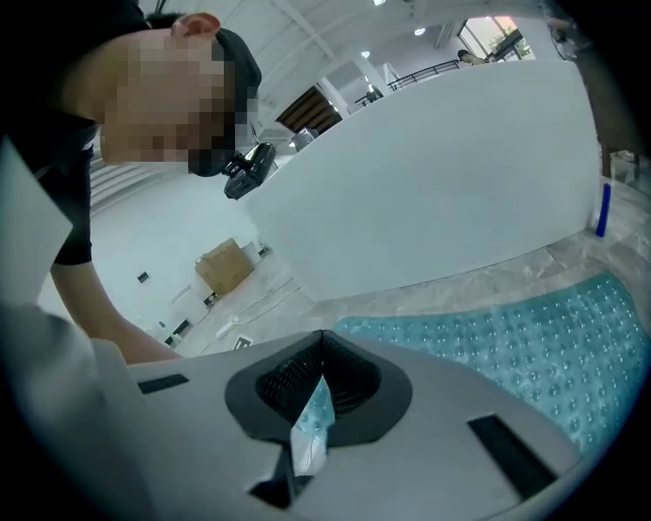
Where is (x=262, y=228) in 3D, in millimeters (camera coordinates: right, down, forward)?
(-265, -128, 628)

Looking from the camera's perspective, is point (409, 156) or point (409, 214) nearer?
point (409, 156)

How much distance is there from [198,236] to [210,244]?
275 millimetres

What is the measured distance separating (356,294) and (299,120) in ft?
15.663

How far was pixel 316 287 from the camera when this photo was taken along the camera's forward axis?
28.11 inches

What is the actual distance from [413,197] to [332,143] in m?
0.263

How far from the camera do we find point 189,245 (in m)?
2.344

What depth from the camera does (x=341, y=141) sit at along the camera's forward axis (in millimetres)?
348

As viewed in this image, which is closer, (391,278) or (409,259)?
(409,259)

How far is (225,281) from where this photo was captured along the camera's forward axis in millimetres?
2148

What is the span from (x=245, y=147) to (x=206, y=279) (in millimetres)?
3444

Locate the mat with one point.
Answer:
[519,346]

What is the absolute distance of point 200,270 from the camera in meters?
2.205

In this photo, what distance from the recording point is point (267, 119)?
2.821m

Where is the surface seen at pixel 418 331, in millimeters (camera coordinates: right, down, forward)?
(265, 207, 371)

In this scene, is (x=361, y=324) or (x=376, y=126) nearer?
(x=376, y=126)

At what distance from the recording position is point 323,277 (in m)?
0.657

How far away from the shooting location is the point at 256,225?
630 mm
